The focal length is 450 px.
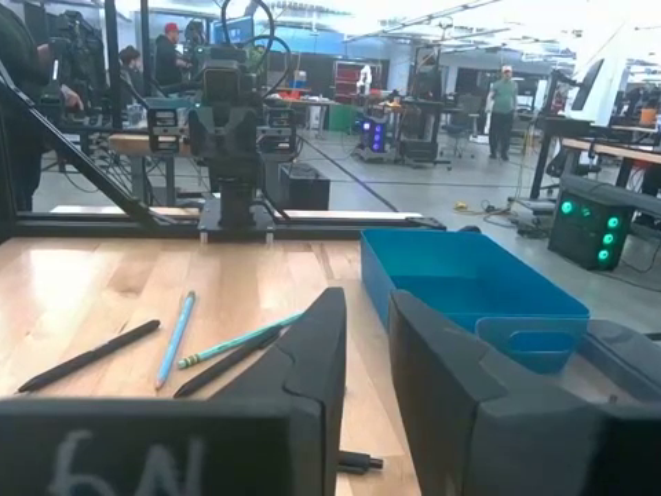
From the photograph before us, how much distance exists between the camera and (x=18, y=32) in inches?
66.65

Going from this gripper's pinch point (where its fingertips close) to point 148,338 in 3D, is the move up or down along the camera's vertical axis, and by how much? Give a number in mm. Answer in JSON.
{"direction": "down", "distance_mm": 74}

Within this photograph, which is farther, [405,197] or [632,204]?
[405,197]

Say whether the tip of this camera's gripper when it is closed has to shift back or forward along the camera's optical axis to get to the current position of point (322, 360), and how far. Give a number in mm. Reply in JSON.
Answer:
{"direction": "back", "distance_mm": 40}

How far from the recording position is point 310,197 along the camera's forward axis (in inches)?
105.04

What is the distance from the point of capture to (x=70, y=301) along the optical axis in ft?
1.66

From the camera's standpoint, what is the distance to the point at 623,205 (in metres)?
3.02

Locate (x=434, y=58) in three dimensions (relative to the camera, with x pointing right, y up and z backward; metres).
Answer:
(1.146, 2.093, -4.891)

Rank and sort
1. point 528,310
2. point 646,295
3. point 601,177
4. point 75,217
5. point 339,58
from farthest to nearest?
point 339,58 → point 601,177 → point 646,295 → point 75,217 → point 528,310

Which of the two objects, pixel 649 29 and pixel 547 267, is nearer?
pixel 547 267

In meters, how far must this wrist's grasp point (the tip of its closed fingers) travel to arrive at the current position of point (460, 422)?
0.05

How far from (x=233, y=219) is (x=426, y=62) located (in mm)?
4791

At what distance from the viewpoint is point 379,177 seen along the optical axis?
191.08 inches

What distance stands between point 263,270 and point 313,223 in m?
0.20

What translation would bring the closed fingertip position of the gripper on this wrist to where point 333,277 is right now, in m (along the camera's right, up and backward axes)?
(-0.004, -0.024, -0.521)

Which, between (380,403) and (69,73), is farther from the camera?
(69,73)

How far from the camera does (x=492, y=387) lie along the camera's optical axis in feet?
0.20

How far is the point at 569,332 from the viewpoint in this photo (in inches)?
16.58

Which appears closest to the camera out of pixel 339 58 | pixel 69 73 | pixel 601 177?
pixel 69 73

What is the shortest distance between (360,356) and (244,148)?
292mm

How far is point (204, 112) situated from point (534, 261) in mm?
3209

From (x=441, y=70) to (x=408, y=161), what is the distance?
108.6 cm

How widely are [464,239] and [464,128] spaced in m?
4.88

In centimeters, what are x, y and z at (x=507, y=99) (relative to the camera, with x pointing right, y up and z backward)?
(193.0, 161.8, -484.9)

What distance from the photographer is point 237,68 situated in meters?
0.57

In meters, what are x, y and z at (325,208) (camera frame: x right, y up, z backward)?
(-0.031, 0.241, -2.716)

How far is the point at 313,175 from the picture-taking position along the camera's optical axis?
274.0 cm
